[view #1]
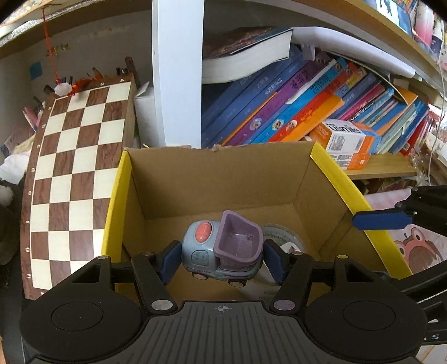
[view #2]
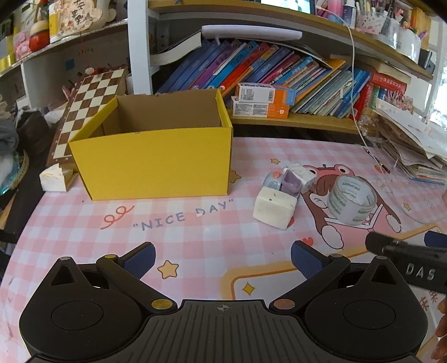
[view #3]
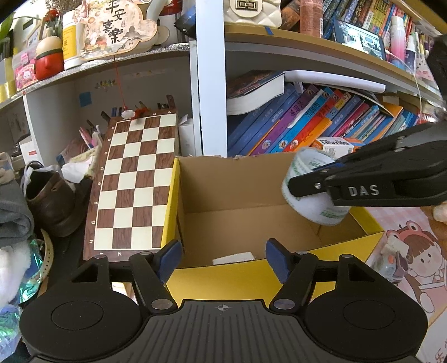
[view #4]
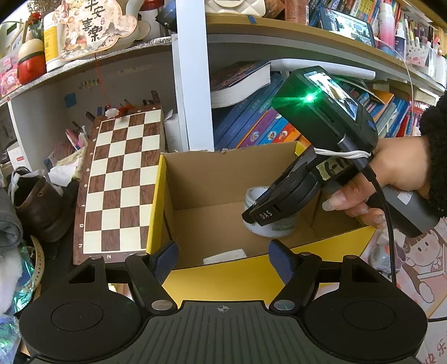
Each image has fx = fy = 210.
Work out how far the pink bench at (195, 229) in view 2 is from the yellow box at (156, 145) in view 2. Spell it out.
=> Five inches.
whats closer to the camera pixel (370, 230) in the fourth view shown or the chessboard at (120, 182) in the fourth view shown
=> Pixel (370, 230) in the fourth view shown.
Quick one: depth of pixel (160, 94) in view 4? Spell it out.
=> Twenty-one inches.
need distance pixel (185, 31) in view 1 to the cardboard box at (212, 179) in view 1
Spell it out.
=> Seven inches.
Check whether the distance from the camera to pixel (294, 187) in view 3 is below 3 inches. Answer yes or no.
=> No.
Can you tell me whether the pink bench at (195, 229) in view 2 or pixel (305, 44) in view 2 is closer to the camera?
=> The pink bench at (195, 229) in view 2.
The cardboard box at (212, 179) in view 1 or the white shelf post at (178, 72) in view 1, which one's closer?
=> The white shelf post.
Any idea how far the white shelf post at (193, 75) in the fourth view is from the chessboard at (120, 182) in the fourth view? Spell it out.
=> Seven inches.
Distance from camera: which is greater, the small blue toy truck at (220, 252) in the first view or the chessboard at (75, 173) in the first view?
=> The chessboard.
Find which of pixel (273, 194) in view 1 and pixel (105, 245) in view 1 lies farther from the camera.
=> Pixel (273, 194) in view 1.
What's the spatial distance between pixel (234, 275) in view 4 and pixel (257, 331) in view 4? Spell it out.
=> Five inches.
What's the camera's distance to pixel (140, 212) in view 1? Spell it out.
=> Ten inches.
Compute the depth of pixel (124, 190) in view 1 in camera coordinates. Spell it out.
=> Seven inches.
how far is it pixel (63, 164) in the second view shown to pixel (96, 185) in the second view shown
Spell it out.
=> Five inches.
